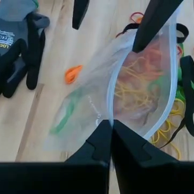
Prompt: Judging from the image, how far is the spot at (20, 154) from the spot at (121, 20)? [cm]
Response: 33.8 cm

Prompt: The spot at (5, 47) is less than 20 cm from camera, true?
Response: nope

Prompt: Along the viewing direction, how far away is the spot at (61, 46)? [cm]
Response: 35.4 cm

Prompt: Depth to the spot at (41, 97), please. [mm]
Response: 311 mm

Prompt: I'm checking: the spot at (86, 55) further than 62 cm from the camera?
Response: nope

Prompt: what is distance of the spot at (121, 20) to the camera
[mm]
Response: 391 mm

